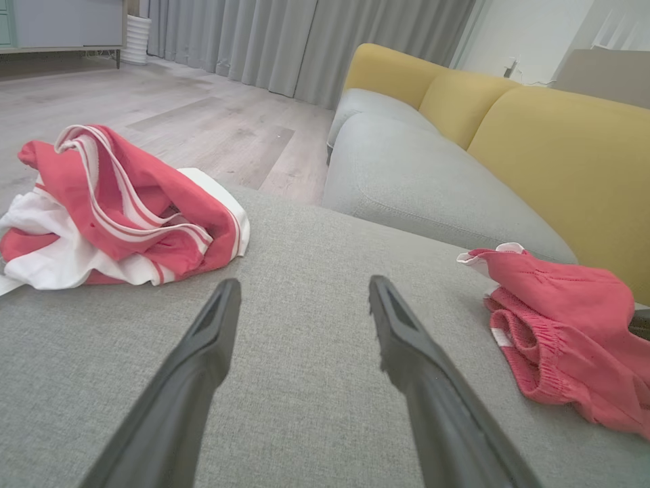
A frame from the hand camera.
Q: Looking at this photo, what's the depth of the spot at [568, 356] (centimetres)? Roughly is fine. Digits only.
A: 26
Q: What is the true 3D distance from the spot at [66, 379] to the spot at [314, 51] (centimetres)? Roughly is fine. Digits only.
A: 387
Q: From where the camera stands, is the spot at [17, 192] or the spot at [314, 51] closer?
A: spot at [17, 192]
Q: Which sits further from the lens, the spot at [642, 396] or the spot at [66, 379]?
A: spot at [642, 396]
